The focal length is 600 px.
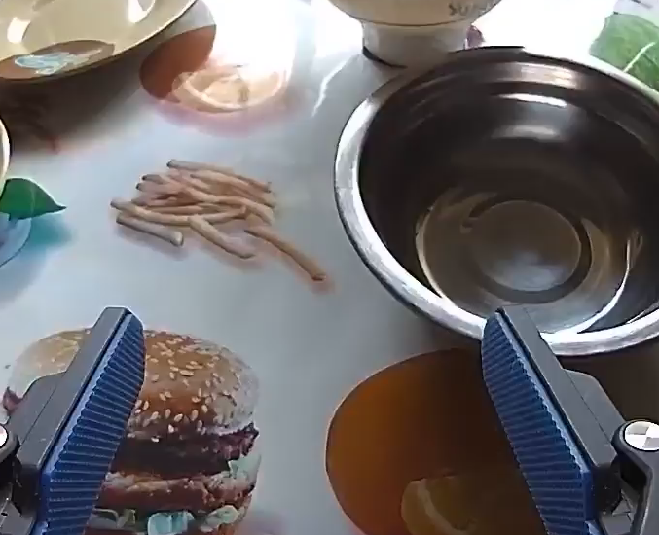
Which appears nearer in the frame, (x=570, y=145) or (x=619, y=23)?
(x=570, y=145)

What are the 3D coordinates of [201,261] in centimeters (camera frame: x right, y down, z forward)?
(-4.6, -0.2, 21.4)

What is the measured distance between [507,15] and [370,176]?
16.5 centimetres

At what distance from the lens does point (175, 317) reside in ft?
0.658

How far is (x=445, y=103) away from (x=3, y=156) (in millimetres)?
189

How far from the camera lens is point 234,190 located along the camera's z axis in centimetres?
23.2

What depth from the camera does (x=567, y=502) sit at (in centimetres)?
7.6

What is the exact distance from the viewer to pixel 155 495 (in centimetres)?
16.5

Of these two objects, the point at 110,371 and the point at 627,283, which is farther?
the point at 627,283

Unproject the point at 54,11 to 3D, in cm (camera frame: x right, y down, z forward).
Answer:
(-17.0, -15.2, 31.4)

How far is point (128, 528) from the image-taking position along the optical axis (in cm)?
15.9

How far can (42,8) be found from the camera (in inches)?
12.45

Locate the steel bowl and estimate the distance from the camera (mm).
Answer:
(535, 198), 212 mm

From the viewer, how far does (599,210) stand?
205 mm

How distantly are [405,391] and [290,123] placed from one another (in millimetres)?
129

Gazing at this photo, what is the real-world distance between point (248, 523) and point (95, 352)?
0.087m

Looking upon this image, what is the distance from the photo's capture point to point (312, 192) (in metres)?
0.228

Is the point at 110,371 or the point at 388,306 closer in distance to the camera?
the point at 110,371
